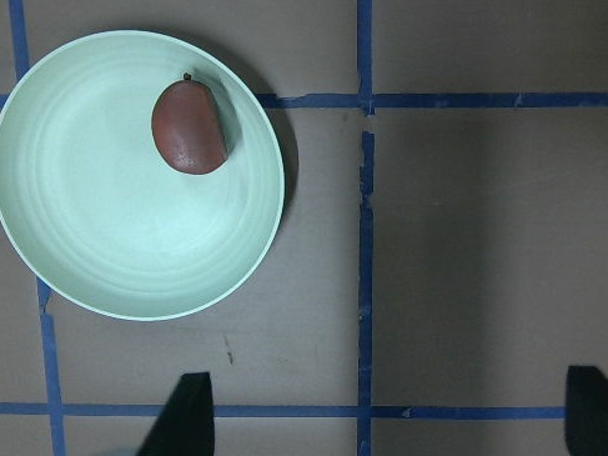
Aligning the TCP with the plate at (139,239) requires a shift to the left.
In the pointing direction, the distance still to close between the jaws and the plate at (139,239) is 26.2cm.
